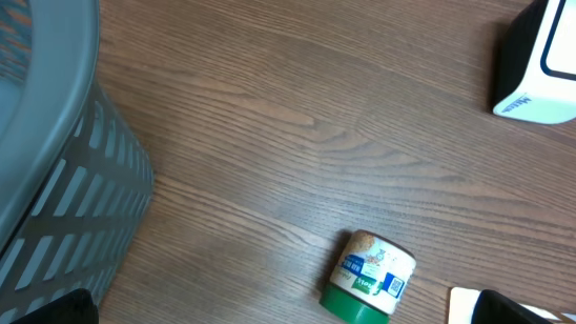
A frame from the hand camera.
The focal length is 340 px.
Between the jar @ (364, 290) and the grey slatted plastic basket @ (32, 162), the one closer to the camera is the grey slatted plastic basket.
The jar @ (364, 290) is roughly 6.2 cm across.
